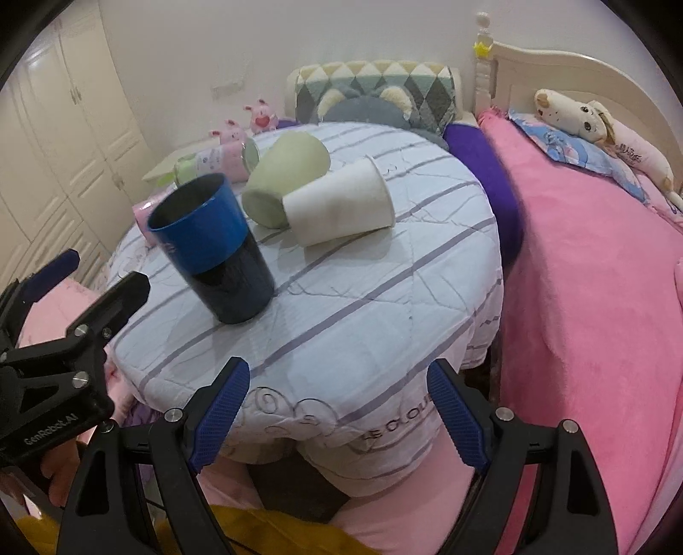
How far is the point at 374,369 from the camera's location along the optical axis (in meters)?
0.174

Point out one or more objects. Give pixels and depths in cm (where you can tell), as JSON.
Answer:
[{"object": "pale green cup", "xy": [286, 183], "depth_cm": 24.4}, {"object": "pink bed", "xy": [598, 278]}, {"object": "white paper cup", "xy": [341, 209], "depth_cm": 20.8}]

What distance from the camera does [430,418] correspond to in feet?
0.666

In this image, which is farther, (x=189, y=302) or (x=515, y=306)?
(x=515, y=306)

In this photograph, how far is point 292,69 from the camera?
3.028ft

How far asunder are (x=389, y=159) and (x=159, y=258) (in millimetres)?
340

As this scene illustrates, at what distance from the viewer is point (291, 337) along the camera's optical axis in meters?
0.194

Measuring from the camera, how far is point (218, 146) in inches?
12.71

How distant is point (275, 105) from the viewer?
3.622ft

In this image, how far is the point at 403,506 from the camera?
0.235 meters

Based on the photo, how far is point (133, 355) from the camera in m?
0.205

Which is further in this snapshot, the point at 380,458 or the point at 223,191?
the point at 380,458

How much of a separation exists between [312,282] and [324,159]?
15.8cm

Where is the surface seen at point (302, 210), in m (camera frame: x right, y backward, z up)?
(-0.028, -0.211, 0.068)

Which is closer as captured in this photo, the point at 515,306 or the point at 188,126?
the point at 515,306

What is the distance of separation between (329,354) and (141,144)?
2.253m

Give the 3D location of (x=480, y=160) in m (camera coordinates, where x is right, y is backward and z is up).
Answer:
(0.401, -0.585, 0.367)

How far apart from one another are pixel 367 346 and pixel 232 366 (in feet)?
0.342
